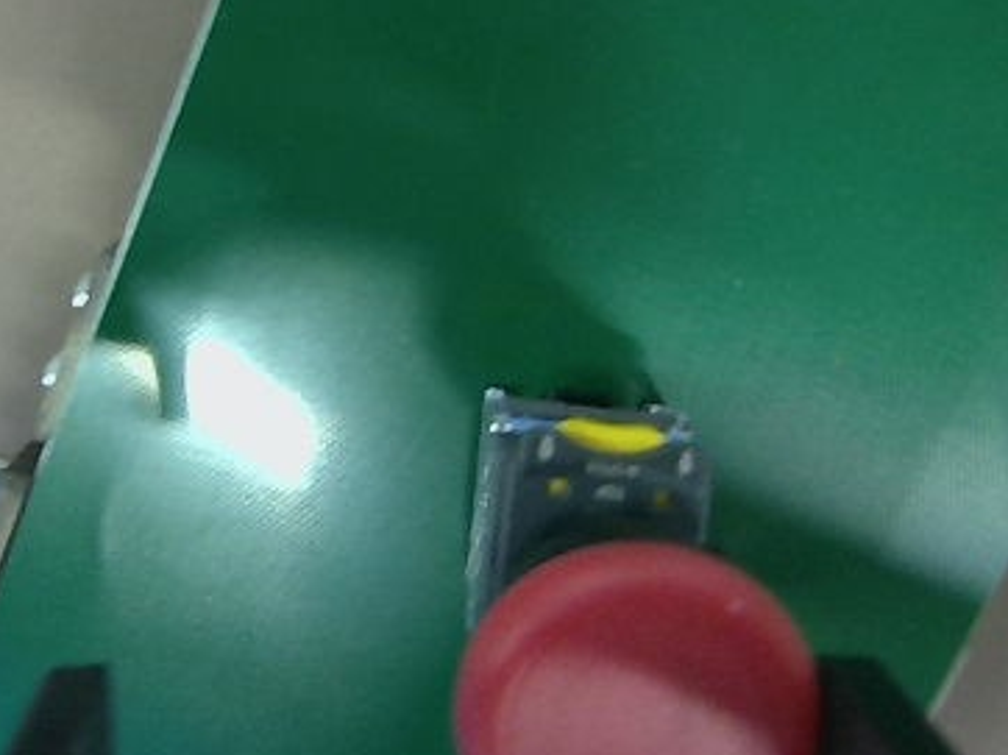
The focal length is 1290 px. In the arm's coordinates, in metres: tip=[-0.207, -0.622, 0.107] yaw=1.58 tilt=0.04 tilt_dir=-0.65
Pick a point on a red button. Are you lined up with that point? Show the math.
Red button: at (636, 717)
Going straight down, the gripper lands at: (453, 707)
Gap right in the image ≈ 0.020 m
Gap up in the image ≈ 0.005 m
Image right, in the arm's axes = (cos(yaw), sin(yaw)) = (cos(1.58), sin(1.58)) = (-0.009, 1.000)
Image up, in the arm's axes = (-sin(yaw), cos(yaw)) = (-1.000, -0.009)
Move = gap right × image right + gap up × image up = 0.020 × (-0.009, 1.000) + 0.005 × (-1.000, -0.009) = (-0.005, 0.020) m
New position = tip + move = (-0.207, -0.622) + (-0.005, 0.020) = (-0.212, -0.602) m
Length of the move = √((-0.005)² + 0.020²) = 0.021 m
Lined up (within 0.02 m)? 0.021 ≥ 0.02, so no
